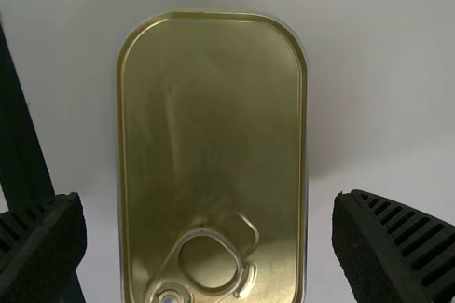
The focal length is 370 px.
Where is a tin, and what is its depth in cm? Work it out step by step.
Location: (213, 123)
Opposite edges: (118, 179), (305, 179)
Apparent size = 305 - 118 = 187 px
Actual size ≈ 5.6 cm
Depth = focal length * actual size / apparent size = 370 * 5.6 / 187 = 11.1 cm
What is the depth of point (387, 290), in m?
0.077
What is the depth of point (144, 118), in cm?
10.7
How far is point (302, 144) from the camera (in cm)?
11.0
